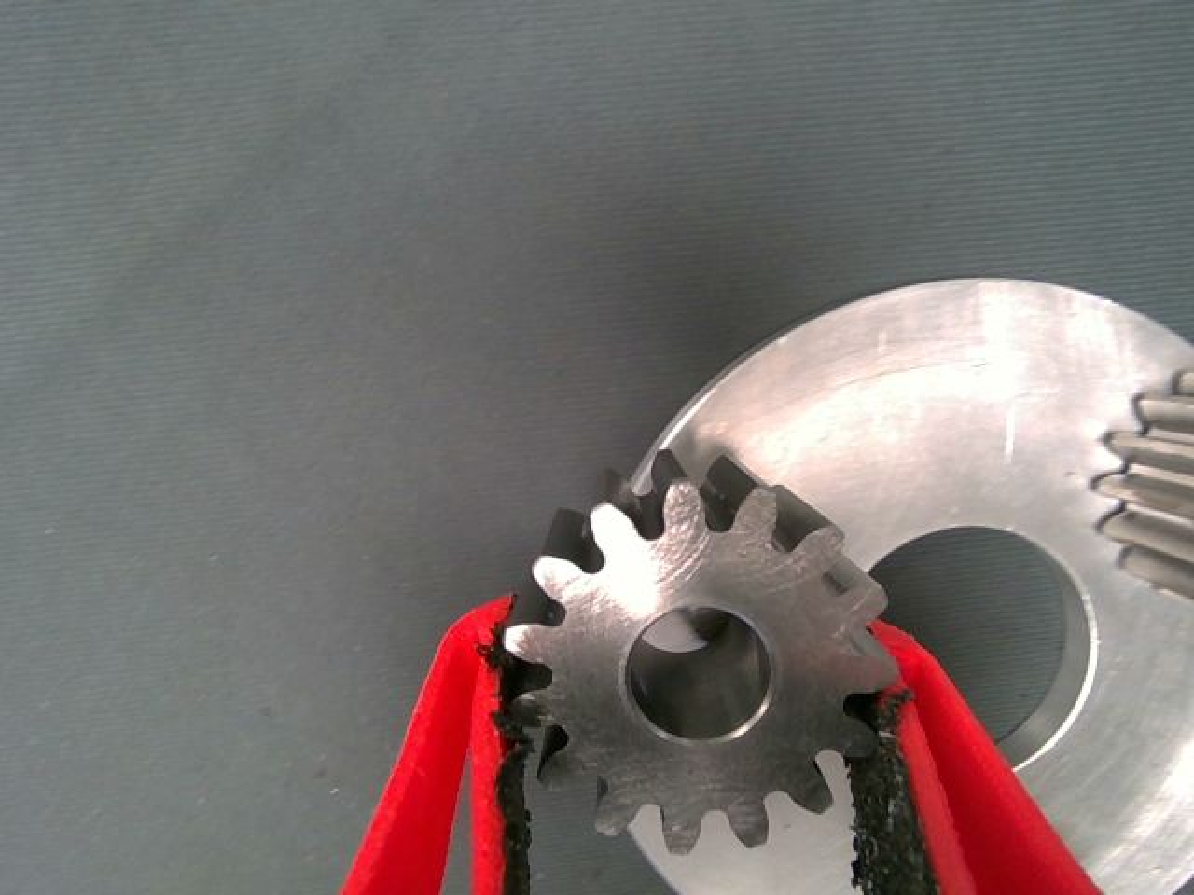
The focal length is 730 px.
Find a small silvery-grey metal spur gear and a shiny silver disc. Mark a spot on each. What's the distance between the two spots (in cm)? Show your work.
Small silvery-grey metal spur gear: pixel (706, 651), depth ≈ 9.5 cm
Shiny silver disc: pixel (926, 409), depth ≈ 12.0 cm
Difference in the image plane ≈ 5.2 cm
Depth difference = 12.0 - 9.5 = 2.5 cm
Straight-line distance = sqrt(difference in the image plane^2 + depth difference^2) = sqrt(5.2^2 + 2.5^2) = 5.8 cm
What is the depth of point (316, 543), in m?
0.126
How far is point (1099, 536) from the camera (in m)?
0.125
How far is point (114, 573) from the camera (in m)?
0.124
